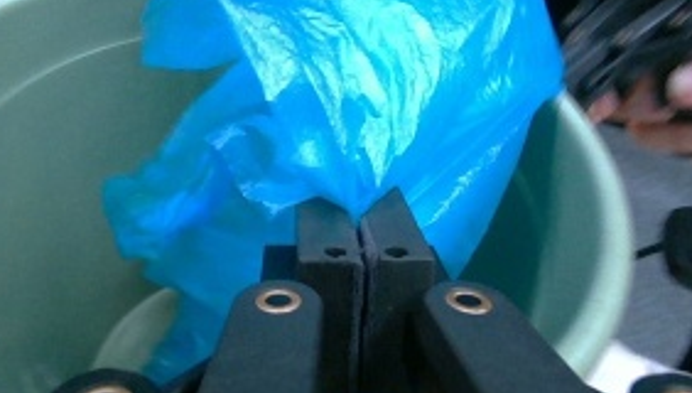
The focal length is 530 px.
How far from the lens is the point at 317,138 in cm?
9.9

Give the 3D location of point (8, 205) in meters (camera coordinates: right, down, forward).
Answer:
(-0.128, 0.003, 0.189)

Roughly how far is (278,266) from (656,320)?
4.284 feet

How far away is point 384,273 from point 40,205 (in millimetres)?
183

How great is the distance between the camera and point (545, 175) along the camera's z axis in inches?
7.21

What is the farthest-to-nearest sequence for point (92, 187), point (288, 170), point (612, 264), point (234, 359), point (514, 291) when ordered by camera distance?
point (92, 187) → point (514, 291) → point (612, 264) → point (288, 170) → point (234, 359)

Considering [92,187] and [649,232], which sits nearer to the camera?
[92,187]

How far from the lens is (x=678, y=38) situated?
0.773 feet

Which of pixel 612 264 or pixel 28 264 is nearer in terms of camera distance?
pixel 612 264

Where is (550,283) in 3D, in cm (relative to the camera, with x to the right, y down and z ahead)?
(5.8, 2.5, 16.0)

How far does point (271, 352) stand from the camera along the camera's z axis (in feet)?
0.202

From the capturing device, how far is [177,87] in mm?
239

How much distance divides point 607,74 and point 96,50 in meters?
0.221

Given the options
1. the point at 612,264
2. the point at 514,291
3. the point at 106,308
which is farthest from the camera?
the point at 106,308

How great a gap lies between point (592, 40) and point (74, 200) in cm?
24.6

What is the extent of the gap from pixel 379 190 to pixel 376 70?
0.025 meters

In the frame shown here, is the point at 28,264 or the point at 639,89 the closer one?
the point at 28,264

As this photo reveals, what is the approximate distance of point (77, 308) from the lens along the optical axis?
24.7cm

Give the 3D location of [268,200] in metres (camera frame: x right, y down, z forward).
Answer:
(-0.015, 0.001, 0.103)

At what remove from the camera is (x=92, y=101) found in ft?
0.715

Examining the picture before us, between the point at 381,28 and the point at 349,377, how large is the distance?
0.233ft

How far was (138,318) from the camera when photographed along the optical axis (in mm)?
294

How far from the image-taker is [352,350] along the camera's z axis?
0.083m
